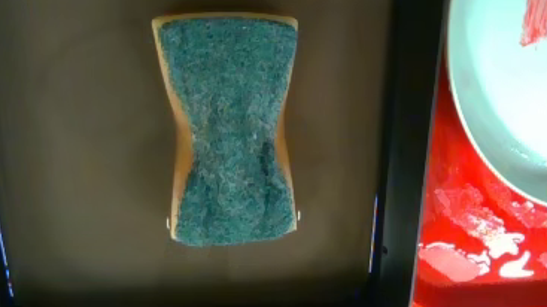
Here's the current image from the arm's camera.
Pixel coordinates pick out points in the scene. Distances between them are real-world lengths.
Q: distance between pixel (392,176) and pixel (248,261)? -> 8.1 centimetres
Q: distance between pixel (40,105) and pixel (103,6)? -> 4.8 centimetres
Q: distance between pixel (465,58) and pixel (407,128)? -> 4.5 centimetres
Estimate the distance from the camera to pixel (248,261). -> 23.6 centimetres
